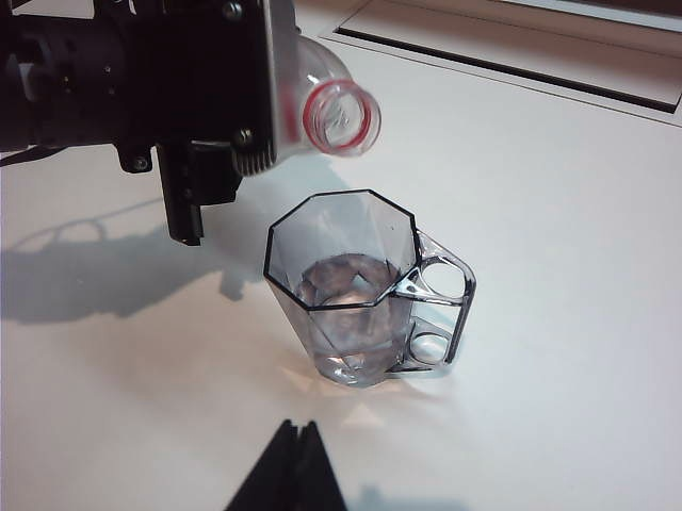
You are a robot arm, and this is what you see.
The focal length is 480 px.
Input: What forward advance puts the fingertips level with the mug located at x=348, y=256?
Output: 0.190 m.
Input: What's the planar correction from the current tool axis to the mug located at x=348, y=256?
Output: 0.006 m right, 0.074 m down.
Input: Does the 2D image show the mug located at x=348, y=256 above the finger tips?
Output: Yes.
